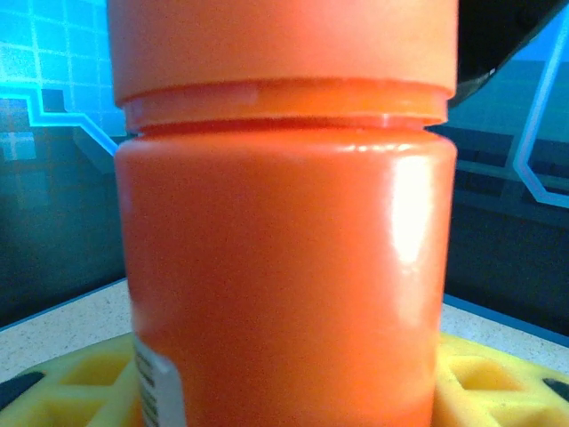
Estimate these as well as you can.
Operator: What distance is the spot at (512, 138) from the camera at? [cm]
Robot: roughly 54.9 cm
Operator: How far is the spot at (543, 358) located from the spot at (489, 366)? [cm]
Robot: roughly 56.5 cm
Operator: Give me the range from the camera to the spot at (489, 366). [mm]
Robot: roughly 66 mm
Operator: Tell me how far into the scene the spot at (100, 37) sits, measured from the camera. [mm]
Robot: roughly 470 mm
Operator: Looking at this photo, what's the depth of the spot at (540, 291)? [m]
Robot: roughly 0.570 m
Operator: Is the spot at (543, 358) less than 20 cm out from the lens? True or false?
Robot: false
